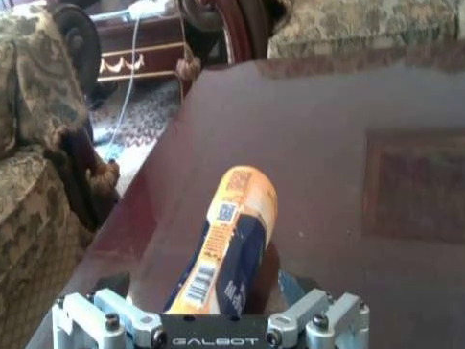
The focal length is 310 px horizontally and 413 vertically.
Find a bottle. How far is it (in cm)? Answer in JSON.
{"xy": [215, 285], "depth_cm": 24.1}
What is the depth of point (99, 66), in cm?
101.5
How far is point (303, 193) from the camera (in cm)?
39.1
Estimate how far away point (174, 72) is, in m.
1.382
